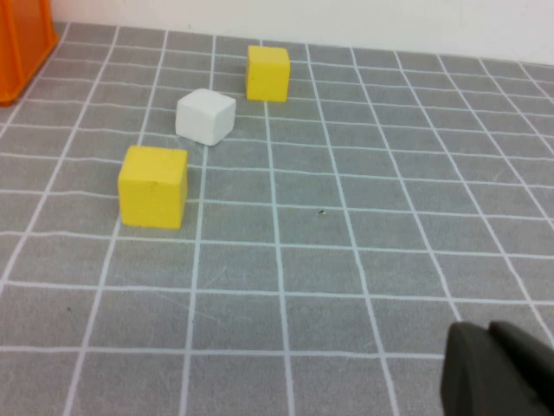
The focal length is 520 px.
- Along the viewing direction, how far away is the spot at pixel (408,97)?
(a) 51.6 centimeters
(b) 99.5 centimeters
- (a) 51.6 centimeters
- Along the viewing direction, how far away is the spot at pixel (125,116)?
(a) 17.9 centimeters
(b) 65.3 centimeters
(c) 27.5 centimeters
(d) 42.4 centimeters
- (d) 42.4 centimeters
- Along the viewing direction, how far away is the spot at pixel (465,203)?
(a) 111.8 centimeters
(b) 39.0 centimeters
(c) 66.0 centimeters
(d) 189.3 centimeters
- (b) 39.0 centimeters
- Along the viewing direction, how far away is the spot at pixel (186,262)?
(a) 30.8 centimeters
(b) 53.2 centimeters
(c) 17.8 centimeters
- (a) 30.8 centimeters
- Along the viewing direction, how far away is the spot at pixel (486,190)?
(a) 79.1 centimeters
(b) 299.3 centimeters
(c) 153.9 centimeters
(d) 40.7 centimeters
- (d) 40.7 centimeters
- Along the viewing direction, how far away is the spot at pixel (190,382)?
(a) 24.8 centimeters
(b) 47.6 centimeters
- (a) 24.8 centimeters
